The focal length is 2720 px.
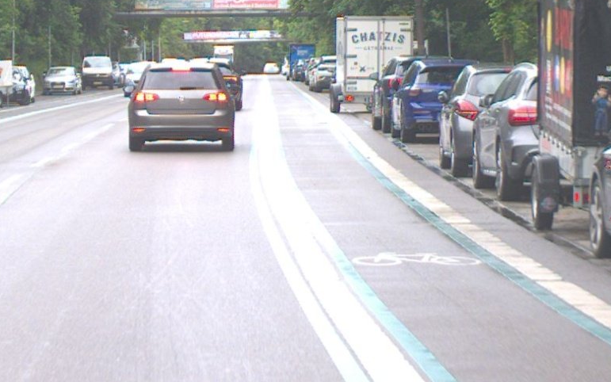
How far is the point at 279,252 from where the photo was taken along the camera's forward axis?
21.9 meters

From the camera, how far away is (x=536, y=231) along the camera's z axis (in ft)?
79.6

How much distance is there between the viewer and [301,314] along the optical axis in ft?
56.1

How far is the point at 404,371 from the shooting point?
44.7 ft

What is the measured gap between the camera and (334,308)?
17172mm

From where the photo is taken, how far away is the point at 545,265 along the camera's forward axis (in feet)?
67.5
